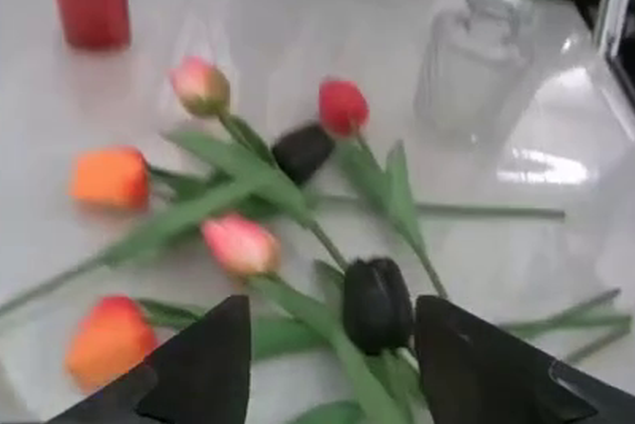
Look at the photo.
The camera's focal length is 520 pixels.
<question>What is the depth gap between the gripper fingertips and the black tulip seen at (378, 316), along the approach direction only (millimetres)? A rough figure will do.</question>
<answer>about 114 mm</answer>
<question>For alignment with the black tulip seen at (378, 316), is a rightward move of the end effector required? (yes/no)</question>
<answer>yes</answer>
<question>In the direction the gripper is pointing, how far off is the pink tulip seen at (240, 242) (millimetres)? A rough figure will do.</question>
<answer>about 153 mm</answer>
<question>Does aligning the hand with the pink tulip seen at (240, 242) involve moving right? (yes/no)</question>
<answer>no</answer>
